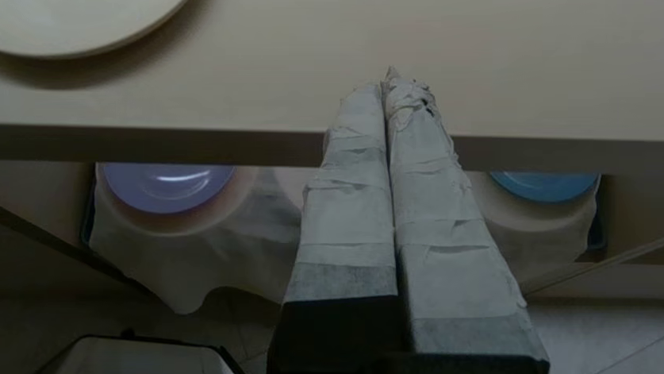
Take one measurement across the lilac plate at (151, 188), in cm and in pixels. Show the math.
Real size ≈ 15.4 cm
Edges: (110, 187), (221, 190)
Size in the image = √((221 − 110)² + (190 − 187)²) = 111 px
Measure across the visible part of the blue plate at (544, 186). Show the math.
Real size ≈ 12.5 cm
Edges: (502, 186), (588, 188)
Size in the image = √((588 − 502)² + (188 − 186)²) = 86 px
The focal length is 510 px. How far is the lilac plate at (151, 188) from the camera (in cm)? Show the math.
Distance from the camera = focal length × real size ÷ size in the image = 510 × 15.4 ÷ 111 = 70.8 cm
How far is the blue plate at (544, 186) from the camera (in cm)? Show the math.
Distance from the camera = focal length × real size ÷ size in the image = 510 × 12.5 ÷ 86 = 74.1 cm
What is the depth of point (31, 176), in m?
0.615
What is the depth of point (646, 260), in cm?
81.8
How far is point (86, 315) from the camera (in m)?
1.116
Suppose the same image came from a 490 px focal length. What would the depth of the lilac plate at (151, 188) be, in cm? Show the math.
Distance from the camera = focal length × real size ÷ size in the image = 490 × 15.4 ÷ 111 = 68.0 cm
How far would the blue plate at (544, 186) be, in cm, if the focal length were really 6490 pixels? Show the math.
Distance from the camera = focal length × real size ÷ size in the image = 6490 × 12.5 ÷ 86 = 943.3 cm
